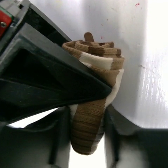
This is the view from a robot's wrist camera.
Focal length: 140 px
Sideways adjustment for the striped sock at (97, 58)? Report lengths in metres.
Answer: 0.008 m to the right, approximately.
